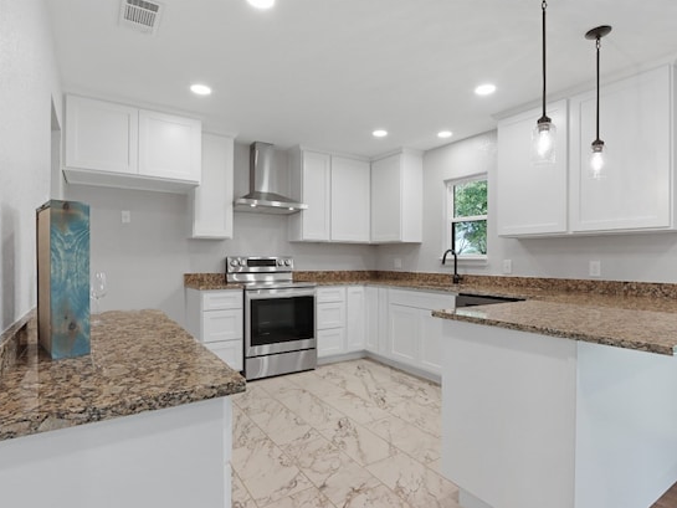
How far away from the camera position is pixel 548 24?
200cm

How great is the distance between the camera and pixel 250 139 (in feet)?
13.7

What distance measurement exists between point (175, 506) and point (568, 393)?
1252mm

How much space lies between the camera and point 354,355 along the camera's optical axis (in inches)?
176

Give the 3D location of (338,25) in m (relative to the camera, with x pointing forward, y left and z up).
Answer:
(2.10, 0.00, 1.22)

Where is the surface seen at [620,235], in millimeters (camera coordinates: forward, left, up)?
(2680, -2005, 132)

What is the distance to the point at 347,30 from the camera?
2.13 metres

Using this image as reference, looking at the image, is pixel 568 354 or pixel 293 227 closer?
pixel 568 354

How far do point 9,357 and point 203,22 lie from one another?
1843 millimetres

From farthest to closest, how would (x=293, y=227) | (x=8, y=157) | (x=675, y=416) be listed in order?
1. (x=293, y=227)
2. (x=675, y=416)
3. (x=8, y=157)

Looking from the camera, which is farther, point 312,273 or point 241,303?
point 312,273

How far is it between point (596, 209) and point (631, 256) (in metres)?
0.46

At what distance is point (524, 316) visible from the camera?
5.42 ft

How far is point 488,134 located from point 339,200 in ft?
5.73

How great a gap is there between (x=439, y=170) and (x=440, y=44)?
6.95 feet

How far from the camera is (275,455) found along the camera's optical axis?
2.28m

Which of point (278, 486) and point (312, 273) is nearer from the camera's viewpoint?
point (278, 486)

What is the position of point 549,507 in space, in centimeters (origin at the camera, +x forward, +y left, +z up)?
(139, -77, -93)

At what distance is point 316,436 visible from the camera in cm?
251

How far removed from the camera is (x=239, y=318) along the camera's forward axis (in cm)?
372

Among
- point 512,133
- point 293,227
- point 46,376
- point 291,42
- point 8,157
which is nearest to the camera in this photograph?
point 46,376

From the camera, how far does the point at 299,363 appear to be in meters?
3.97

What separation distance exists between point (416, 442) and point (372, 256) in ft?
9.97
